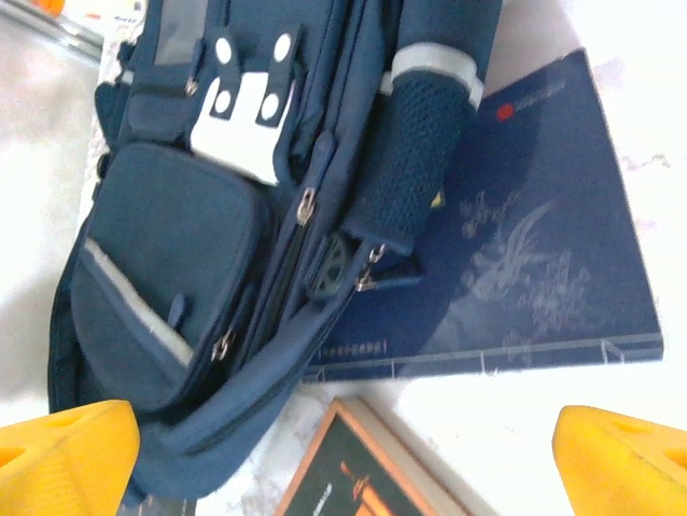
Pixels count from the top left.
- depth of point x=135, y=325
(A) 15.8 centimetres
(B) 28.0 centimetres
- (B)
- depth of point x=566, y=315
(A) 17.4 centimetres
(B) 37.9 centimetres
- (A)
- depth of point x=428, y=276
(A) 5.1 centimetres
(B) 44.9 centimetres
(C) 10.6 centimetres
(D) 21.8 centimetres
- (D)
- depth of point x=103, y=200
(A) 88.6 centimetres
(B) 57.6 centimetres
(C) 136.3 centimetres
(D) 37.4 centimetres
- (D)
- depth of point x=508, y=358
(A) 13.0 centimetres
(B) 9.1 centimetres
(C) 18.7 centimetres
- (C)
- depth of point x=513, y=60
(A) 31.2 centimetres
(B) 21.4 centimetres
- (B)
